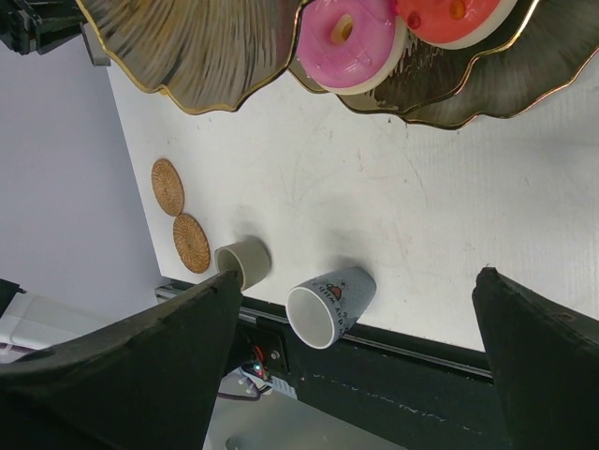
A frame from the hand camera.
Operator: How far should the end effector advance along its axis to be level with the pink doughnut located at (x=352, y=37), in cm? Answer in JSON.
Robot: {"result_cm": 13.9}
